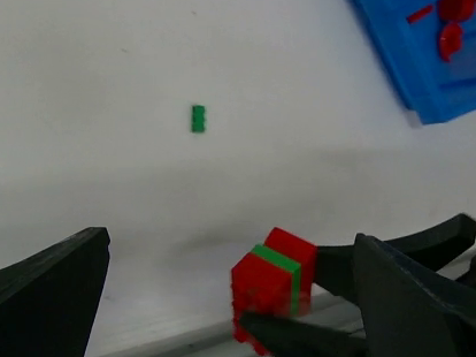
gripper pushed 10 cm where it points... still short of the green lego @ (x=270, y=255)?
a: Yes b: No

b

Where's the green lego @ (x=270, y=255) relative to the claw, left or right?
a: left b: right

b

